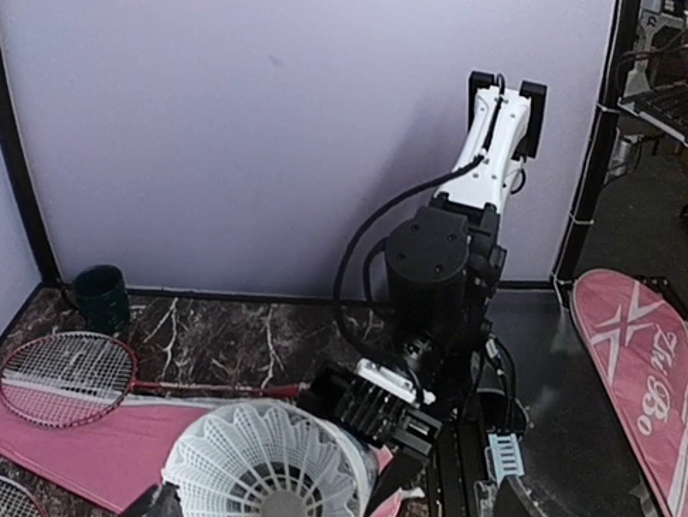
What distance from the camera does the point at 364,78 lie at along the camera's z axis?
676mm

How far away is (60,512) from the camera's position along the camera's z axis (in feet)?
1.555

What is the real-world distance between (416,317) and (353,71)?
1.491 ft

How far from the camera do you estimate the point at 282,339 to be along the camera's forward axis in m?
0.752

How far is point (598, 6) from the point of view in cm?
58.0

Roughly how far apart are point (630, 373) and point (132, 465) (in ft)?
2.390

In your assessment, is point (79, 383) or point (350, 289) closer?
point (79, 383)

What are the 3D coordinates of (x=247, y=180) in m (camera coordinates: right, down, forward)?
(-0.159, -0.128, 0.782)

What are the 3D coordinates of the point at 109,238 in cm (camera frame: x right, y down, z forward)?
(-45.2, -3.7, 86.4)

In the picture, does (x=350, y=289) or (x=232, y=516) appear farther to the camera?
(x=350, y=289)

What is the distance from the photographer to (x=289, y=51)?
0.656m

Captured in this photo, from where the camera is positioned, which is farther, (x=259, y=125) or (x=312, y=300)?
(x=312, y=300)

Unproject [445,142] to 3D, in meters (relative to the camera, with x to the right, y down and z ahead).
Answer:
(0.157, -0.178, 0.725)

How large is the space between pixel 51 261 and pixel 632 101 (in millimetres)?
1106

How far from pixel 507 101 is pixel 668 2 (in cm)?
37.3

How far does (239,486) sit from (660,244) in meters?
3.036

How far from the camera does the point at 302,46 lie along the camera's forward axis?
25.62 inches

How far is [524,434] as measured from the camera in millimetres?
602

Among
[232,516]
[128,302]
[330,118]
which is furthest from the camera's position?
[128,302]

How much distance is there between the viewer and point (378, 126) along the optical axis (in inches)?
28.26

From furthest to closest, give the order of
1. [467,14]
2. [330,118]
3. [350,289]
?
[350,289]
[330,118]
[467,14]

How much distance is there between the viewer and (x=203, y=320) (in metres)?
0.781

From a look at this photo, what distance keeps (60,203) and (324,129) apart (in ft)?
1.758
